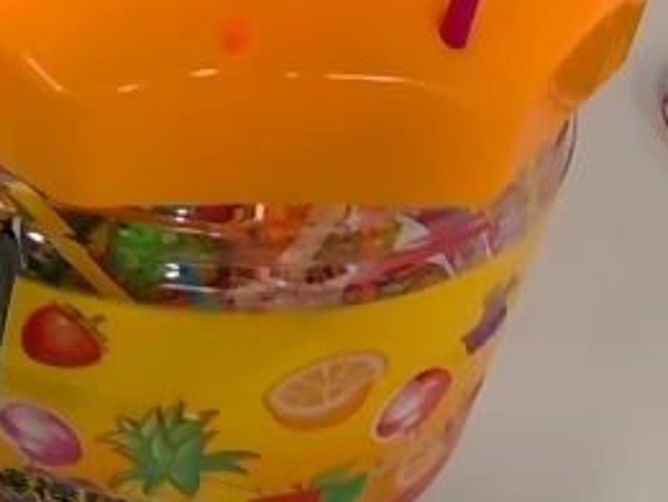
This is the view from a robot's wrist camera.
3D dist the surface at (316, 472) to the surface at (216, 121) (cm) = 6.9
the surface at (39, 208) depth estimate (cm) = 11.3
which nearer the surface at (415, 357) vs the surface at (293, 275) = surface at (293, 275)
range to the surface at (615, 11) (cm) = 12.9
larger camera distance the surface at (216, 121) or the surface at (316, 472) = surface at (316, 472)
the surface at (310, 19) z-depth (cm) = 10.5
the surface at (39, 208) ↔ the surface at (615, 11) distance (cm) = 7.6
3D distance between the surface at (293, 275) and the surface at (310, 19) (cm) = 3.4
